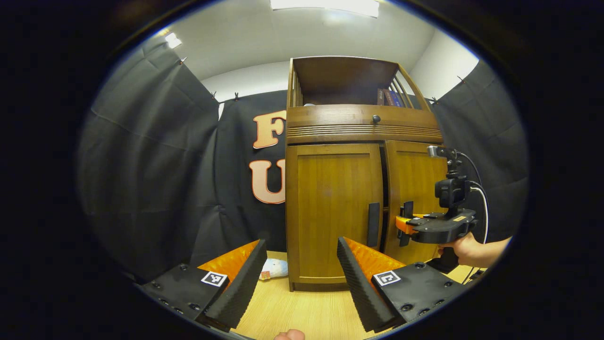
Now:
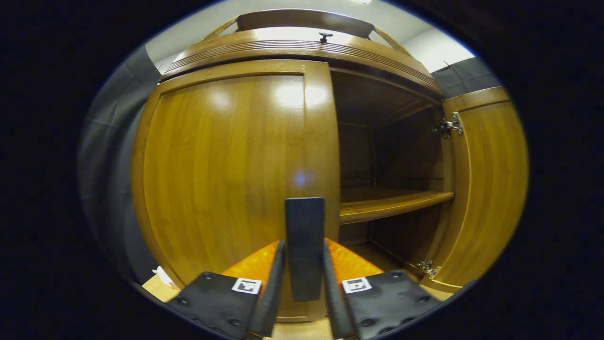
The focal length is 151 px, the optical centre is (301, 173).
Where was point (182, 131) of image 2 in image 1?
[323, 180]
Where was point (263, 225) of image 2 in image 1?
[357, 214]
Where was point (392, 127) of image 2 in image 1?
hidden
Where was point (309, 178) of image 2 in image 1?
[372, 198]
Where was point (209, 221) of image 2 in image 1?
[336, 214]
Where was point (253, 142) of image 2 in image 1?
[354, 186]
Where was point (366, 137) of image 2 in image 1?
hidden
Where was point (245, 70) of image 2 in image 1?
[345, 152]
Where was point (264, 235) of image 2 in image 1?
[357, 218]
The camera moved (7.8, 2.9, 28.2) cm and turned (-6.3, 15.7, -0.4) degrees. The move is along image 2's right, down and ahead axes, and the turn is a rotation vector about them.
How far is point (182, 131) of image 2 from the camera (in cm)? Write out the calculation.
In image 1: (323, 180)
Lens distortion: too large to triangulate
Depth ≈ 12.2 cm
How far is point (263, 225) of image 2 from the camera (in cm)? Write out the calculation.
In image 1: (357, 214)
Lens distortion: too large to triangulate
Depth ≈ 13.3 cm
